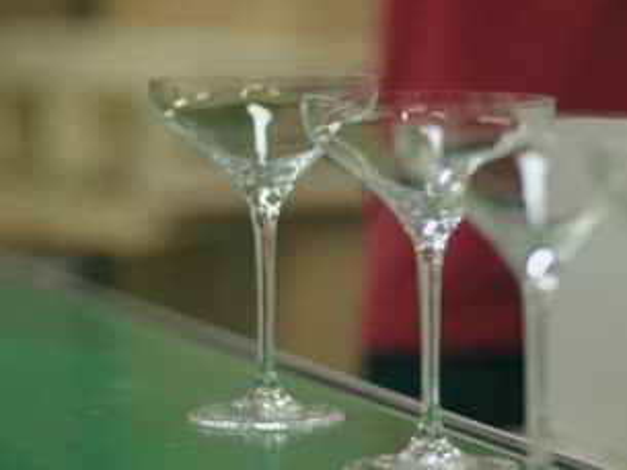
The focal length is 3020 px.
Input: Camera distance of the glass rim at column 268, row 79, in feet?
Output: Approx. 4.6 ft.
Input: How much distance separates the camera from the clear glassware at column 266, row 183, in feet?
Output: Approx. 4.7 ft.
Input: Which one is farther, camera-wise: the spot at pixel column 473, row 122 or the glass stem at column 266, row 278?
Output: The glass stem at column 266, row 278.
Input: Which object has the greater depth, the spot at pixel column 580, row 74 or the glass base at column 266, row 413?
Output: The spot at pixel column 580, row 74.
Input: How far is the spot at pixel column 496, row 185 from where the picture was taken, in feet?
Output: Approx. 4.0 ft.
